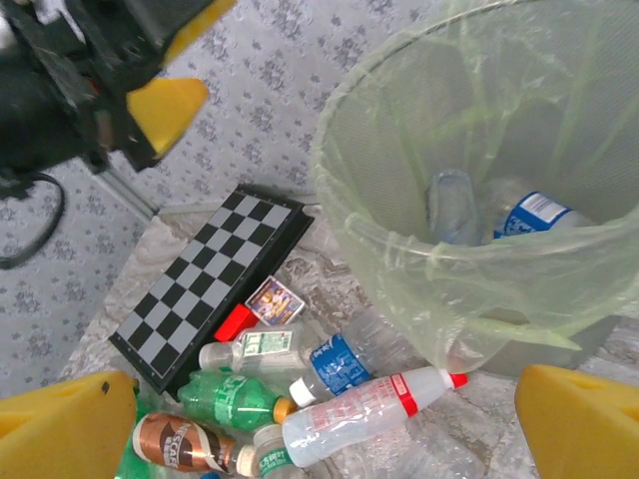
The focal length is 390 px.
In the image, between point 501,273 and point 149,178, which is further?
point 149,178

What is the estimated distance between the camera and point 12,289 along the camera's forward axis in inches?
27.29

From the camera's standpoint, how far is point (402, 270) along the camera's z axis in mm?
219

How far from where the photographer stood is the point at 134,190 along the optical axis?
89.1 centimetres

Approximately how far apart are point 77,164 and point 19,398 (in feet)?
2.850

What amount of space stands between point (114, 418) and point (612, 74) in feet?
1.300

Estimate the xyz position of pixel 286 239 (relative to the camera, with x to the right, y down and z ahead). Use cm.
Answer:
(-5.7, -0.2, 63.9)

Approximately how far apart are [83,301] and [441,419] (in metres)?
0.737

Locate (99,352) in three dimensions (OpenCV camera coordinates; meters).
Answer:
(-0.399, 0.204, 0.697)

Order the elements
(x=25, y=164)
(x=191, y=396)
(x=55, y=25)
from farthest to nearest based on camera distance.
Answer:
(x=191, y=396), (x=25, y=164), (x=55, y=25)

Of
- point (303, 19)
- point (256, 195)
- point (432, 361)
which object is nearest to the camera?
point (432, 361)

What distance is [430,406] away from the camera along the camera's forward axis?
0.429 meters

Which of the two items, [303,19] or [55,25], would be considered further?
[303,19]

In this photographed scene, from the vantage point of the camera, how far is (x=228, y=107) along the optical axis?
0.613 metres

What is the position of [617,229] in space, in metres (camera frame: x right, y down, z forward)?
(0.132, -0.005, 0.172)

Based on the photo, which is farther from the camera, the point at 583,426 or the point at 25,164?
the point at 25,164

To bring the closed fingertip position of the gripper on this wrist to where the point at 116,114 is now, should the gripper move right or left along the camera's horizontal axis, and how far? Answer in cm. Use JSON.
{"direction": "left", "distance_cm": 9.5}

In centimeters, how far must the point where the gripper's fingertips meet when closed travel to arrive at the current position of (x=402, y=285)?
14.1

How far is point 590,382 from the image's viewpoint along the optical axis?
8.0 cm

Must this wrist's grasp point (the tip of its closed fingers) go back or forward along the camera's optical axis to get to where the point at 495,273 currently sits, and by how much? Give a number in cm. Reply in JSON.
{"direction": "forward", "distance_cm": 10.1}

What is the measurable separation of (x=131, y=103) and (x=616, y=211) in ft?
1.426

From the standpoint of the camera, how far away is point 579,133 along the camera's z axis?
0.366 m

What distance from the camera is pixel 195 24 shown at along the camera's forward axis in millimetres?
169

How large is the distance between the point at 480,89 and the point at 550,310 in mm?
256

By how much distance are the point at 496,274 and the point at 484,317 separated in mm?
52

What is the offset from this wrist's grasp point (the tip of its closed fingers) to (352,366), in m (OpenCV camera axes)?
(0.035, 0.107, 0.343)

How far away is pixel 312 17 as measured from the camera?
1.513 ft
